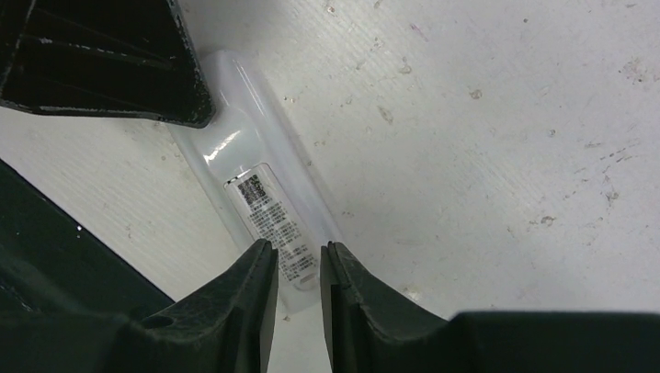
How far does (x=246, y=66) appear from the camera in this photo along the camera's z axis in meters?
0.195

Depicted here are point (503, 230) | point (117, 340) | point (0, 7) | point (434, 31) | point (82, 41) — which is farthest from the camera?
point (503, 230)

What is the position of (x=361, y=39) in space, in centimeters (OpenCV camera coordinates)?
(1.5, -7.0, 19.3)

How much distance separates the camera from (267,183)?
19.4 cm

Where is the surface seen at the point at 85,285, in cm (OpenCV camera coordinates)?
(-14.1, 5.7, 21.9)

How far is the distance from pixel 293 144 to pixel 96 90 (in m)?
0.096

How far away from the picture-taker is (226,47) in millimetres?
193

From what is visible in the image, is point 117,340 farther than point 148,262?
No

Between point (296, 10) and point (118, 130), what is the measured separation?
0.109 metres

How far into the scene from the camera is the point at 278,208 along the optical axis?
19.6 centimetres

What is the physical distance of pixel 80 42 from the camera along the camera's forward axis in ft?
0.379

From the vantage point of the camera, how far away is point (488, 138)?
205 millimetres

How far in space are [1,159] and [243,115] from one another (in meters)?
0.137

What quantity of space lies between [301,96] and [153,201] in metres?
0.097

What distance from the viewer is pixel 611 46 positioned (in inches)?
7.74

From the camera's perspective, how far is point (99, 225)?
211 millimetres

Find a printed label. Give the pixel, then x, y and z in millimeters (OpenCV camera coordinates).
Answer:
(272, 220), at (-29, 17, 197)

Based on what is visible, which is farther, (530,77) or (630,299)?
(630,299)
